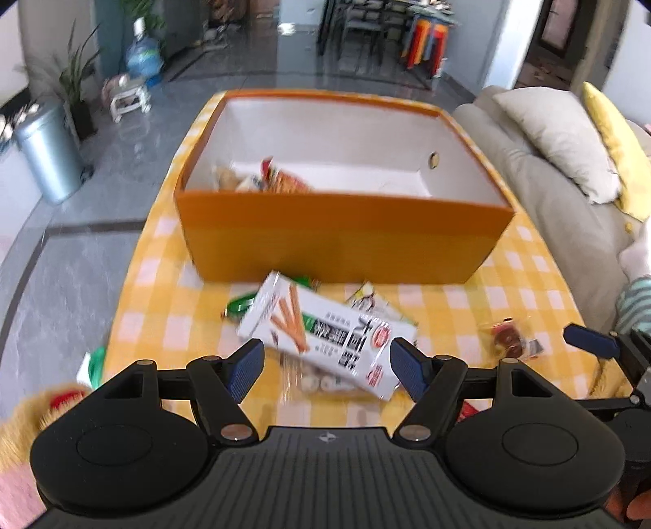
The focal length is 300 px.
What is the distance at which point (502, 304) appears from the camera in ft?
0.99

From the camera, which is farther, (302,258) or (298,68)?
(298,68)

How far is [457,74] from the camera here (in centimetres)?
205.5

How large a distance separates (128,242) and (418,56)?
254.6 cm

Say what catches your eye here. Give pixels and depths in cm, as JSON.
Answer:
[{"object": "yellow-checked bench", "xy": [529, 301], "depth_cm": 30.9}, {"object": "white stick-biscuit box", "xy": [322, 330], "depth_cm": 23.1}]

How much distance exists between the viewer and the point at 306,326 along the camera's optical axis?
0.23 meters

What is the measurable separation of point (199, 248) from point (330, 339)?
130 mm

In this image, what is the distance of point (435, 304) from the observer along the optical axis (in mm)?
296

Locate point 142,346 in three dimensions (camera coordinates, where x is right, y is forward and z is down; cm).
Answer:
(-16.7, 23.1, 6.7)

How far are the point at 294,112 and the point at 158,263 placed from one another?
0.24 metres

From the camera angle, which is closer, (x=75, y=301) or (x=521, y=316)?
(x=521, y=316)

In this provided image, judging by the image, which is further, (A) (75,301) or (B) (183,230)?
(A) (75,301)

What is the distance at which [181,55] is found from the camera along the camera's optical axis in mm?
2185

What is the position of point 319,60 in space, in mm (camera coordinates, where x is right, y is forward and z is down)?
(-75, 2152, -1815)

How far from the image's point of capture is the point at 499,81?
1.68 m

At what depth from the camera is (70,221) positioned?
0.80 meters

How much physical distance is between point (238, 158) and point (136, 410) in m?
0.39

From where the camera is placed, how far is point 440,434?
0.06 m
